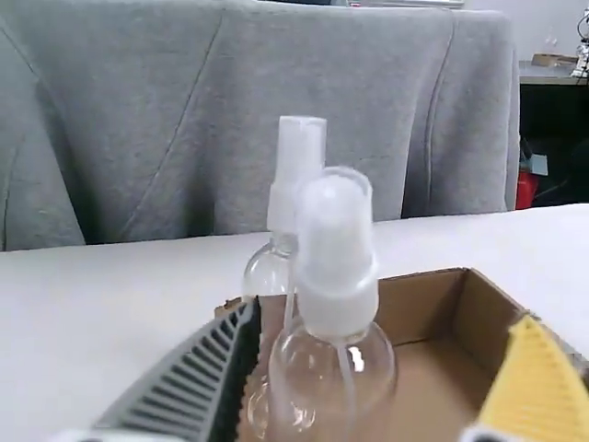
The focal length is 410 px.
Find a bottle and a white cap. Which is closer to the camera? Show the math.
Bottle: at (332, 373), depth ≈ 13.0 cm
White cap: at (301, 133), depth ≈ 15.7 cm
Compare the depths: 13.0 < 15.7
Closer to the camera: bottle
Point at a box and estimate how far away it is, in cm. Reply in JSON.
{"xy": [446, 319], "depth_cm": 27.4}
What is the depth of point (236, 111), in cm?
37.2
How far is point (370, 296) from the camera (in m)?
0.115
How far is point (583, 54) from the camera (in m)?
1.775
